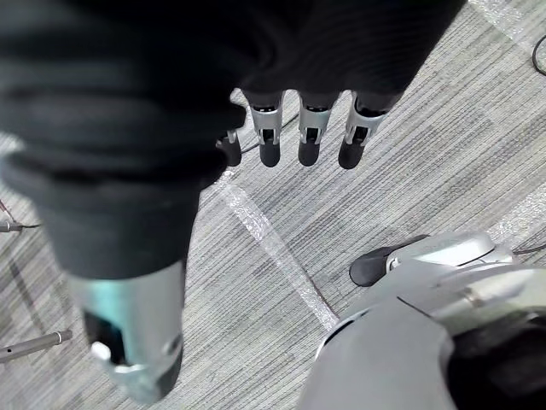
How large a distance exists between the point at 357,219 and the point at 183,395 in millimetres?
610

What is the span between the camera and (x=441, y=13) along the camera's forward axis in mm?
61

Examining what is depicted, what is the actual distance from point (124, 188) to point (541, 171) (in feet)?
2.32

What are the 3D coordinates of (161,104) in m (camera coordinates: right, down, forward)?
(-0.018, -0.019, 0.045)

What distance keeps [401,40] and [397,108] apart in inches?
22.84

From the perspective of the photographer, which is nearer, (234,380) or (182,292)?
(182,292)

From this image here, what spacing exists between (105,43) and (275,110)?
10.7 centimetres

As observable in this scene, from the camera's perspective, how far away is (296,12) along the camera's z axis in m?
0.06

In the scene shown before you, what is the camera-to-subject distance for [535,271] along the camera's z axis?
5.03 inches

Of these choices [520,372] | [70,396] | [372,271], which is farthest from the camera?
[70,396]

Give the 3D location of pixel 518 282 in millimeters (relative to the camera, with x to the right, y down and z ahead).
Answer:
(121, 32, 122)

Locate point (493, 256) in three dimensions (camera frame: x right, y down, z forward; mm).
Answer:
(216, 40, 243)

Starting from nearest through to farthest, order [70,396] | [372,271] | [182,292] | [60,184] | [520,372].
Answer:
[60,184] < [182,292] < [520,372] < [372,271] < [70,396]

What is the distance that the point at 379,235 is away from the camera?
0.55 meters

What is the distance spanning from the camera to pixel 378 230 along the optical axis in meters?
0.55

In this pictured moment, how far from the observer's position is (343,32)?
63 mm

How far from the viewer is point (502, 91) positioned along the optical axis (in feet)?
1.66

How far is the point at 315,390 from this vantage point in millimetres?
116

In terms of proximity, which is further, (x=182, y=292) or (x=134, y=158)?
(x=182, y=292)

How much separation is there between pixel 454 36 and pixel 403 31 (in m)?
0.68

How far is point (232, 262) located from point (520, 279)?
1.841 feet

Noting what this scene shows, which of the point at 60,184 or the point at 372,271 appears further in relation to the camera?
the point at 372,271

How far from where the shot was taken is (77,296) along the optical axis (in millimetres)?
62
